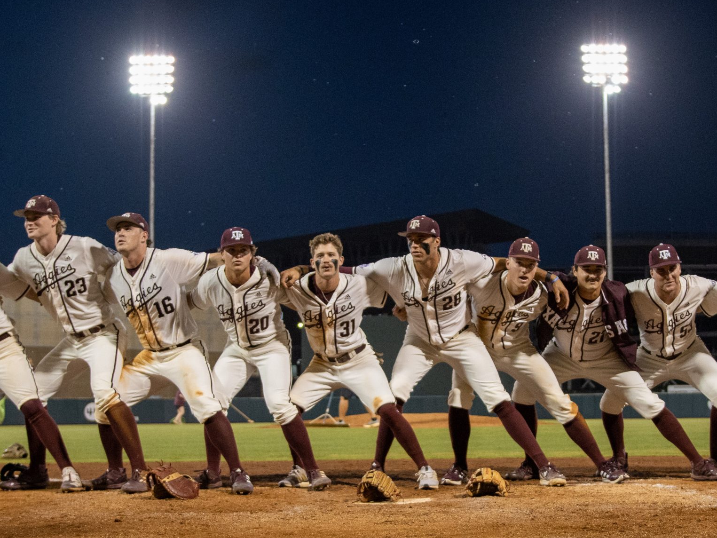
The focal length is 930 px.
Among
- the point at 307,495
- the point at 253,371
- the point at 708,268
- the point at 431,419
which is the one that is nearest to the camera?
the point at 307,495

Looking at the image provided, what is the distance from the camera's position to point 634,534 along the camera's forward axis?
4863mm

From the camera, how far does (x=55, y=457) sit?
698 cm

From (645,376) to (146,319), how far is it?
4118 mm

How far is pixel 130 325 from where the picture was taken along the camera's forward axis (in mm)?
7529

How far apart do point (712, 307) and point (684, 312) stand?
412 millimetres

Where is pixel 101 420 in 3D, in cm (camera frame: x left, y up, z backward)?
(203, -120, -731)

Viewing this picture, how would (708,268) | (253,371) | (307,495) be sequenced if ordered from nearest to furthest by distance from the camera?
(307,495)
(253,371)
(708,268)

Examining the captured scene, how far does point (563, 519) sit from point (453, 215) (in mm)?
32400

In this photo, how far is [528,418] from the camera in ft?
26.9

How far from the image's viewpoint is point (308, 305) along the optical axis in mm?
7163

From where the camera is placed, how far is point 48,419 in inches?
284

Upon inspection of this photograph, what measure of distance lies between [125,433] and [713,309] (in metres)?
4.87

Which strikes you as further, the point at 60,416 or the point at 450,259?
the point at 60,416

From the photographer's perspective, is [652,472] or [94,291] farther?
[652,472]

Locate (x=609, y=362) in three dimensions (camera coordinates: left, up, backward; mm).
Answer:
(-2045, -765, -7493)

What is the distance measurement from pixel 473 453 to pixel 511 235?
27.5 m

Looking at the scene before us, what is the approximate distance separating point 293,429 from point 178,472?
1.44 m

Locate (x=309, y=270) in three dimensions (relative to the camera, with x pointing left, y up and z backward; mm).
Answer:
(388, -16, -7372)

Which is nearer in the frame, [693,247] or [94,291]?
[94,291]

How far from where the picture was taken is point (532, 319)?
765 centimetres

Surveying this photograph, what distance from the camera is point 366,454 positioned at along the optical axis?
12.5m

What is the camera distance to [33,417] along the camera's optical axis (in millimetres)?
7170
